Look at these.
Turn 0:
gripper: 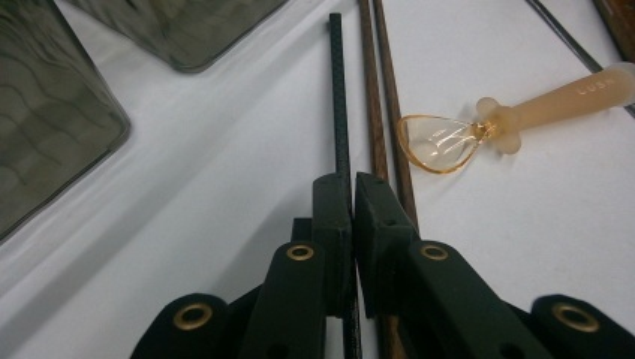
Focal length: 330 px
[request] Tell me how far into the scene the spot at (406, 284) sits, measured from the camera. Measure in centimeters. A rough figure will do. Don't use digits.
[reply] Seven centimetres
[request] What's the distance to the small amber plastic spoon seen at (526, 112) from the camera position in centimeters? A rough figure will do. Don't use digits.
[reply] Fourteen centimetres
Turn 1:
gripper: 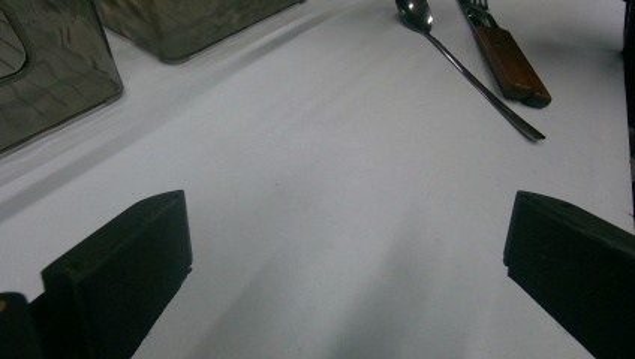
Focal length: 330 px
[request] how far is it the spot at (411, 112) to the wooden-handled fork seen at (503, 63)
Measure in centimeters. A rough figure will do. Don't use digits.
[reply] Ten centimetres
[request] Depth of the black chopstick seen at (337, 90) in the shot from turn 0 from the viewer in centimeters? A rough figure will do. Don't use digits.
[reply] Fifteen centimetres
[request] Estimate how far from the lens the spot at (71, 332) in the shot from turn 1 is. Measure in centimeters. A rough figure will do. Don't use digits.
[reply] Five centimetres
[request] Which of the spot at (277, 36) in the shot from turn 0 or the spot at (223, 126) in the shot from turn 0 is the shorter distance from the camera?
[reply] The spot at (223, 126) in the shot from turn 0
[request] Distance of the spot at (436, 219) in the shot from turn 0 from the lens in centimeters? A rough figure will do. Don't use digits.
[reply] Thirteen centimetres
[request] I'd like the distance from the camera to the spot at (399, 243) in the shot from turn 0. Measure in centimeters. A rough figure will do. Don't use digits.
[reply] Eight centimetres
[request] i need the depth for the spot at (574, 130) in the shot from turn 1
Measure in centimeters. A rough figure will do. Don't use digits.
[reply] Twenty-two centimetres
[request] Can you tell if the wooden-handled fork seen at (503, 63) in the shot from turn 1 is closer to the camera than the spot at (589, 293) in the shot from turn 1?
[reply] No
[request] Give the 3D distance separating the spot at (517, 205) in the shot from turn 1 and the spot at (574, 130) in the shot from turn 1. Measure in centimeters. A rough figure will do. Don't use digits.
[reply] Twenty centimetres
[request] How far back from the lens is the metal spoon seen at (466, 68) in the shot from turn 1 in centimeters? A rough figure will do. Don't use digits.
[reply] Twenty-five centimetres
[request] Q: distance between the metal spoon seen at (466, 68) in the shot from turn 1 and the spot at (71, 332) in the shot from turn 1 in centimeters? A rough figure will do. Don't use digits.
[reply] Twenty-eight centimetres
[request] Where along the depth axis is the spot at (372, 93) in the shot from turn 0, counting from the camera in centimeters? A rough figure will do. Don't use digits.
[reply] Fifteen centimetres
